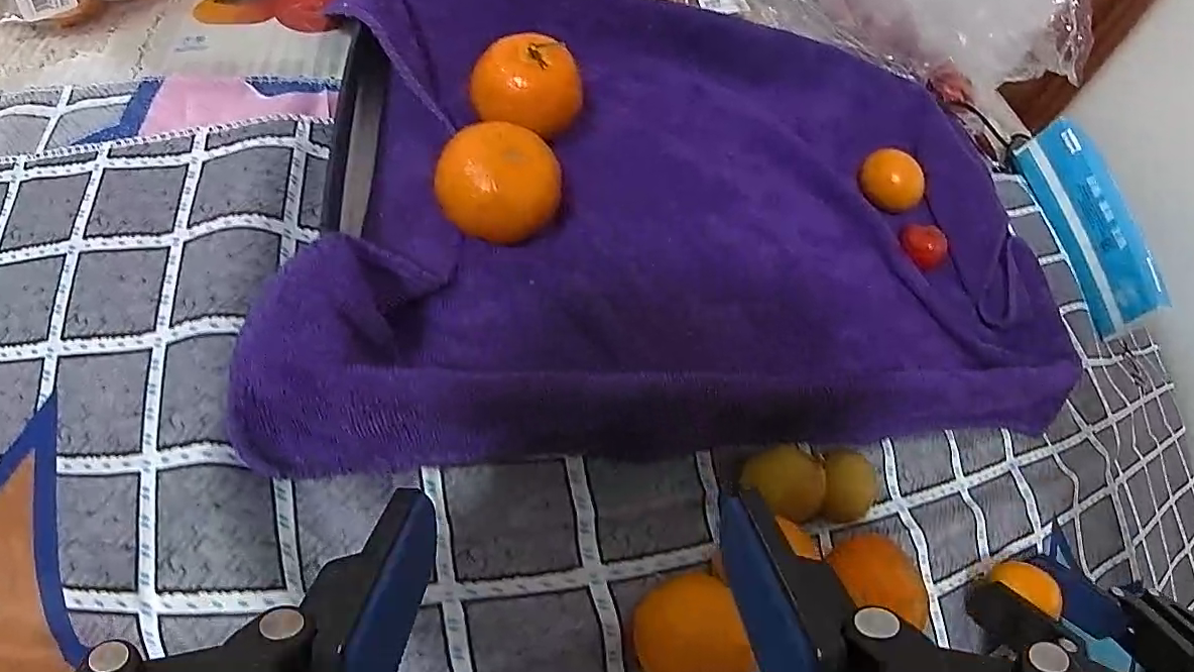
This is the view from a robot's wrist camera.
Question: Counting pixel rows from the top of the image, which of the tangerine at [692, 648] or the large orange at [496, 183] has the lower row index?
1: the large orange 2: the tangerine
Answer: 1

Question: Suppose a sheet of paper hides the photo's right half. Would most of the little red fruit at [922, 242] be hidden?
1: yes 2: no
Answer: 1

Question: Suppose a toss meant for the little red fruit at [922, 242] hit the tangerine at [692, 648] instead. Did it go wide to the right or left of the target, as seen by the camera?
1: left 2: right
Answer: 1

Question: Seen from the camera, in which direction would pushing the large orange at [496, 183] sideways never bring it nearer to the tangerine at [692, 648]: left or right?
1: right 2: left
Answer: 2

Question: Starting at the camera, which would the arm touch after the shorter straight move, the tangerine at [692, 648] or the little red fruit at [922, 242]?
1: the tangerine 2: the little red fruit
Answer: 1

